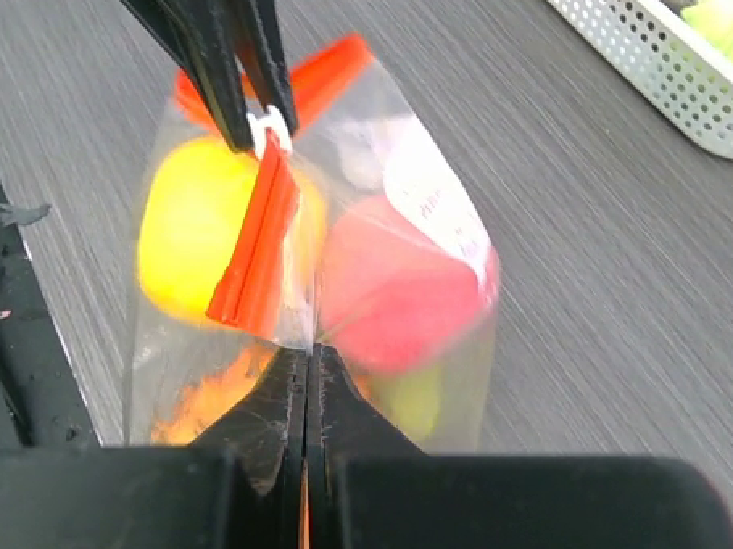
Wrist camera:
**Question:** What's the distance to the surface at (0, 107) from the camera position (centimetres)? Leave out the unit.
**Answer:** 47.1

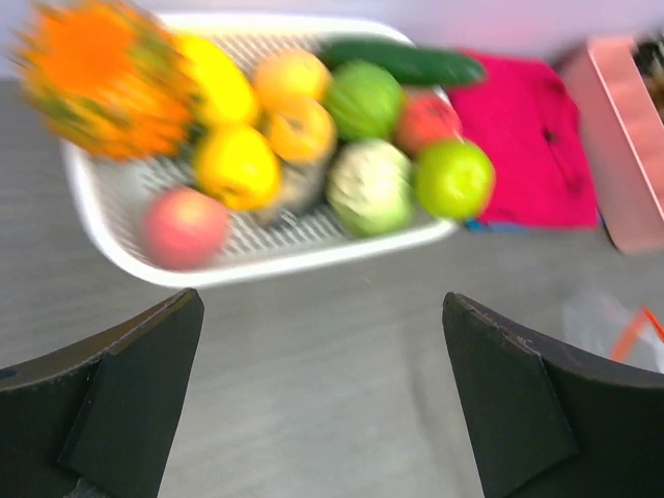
**Question:** What's the distance to the surface at (478, 281) from the camera position (centimetres)? Leave out the unit.
**Answer:** 50.3

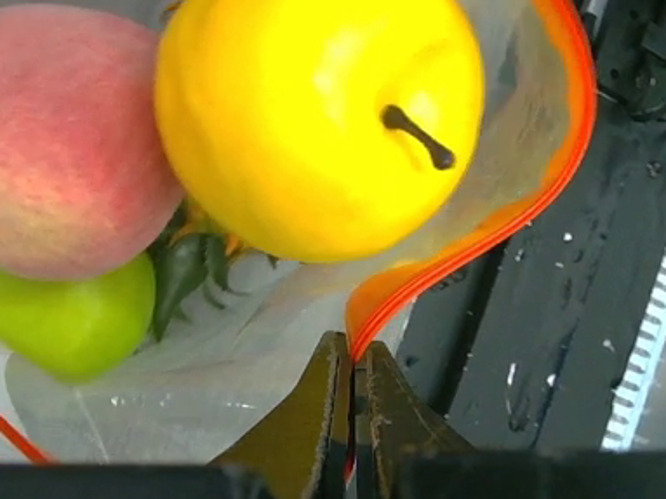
**Question:** What's the distance to the surface at (559, 284) from the camera position (centimetres)? Leave out the unit.
**Answer:** 40.3

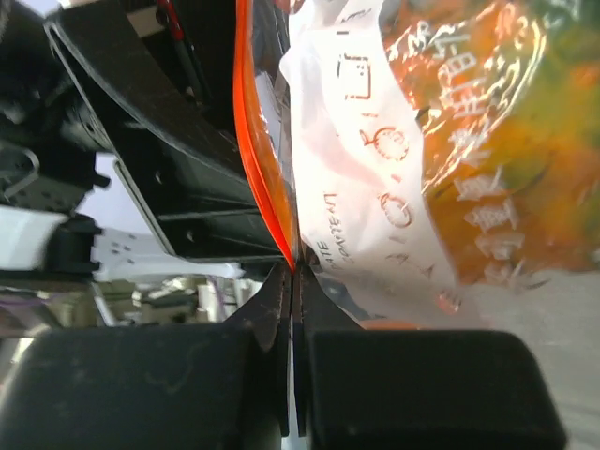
**Question:** What's the distance to the surface at (199, 429) from the camera position (centimetres)? Leave out the unit.
**Answer:** 3.0

